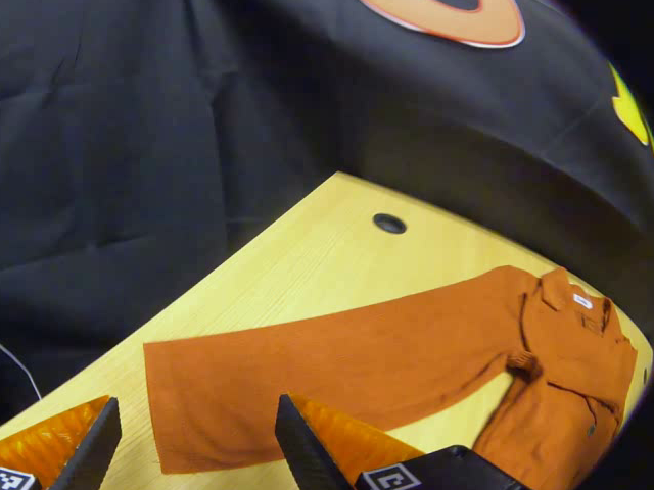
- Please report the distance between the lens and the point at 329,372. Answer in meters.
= 0.25
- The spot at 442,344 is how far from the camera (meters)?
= 0.30
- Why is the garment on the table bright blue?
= It isn't blue; the garment is a rusty orange-brown.
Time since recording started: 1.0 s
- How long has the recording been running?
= 1.0 s
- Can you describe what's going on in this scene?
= A rust-coloured garment lies on a light wood-toned table, with part of it stretched out across the surface. Two gripper fingers with orange pads and black-and-white markers reach in from the bottom edge. Dark fabric hangs behind the table, with some colourful shapes near the top and right.
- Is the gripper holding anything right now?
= No, the gripper's fingers are open and nothing is held between them.
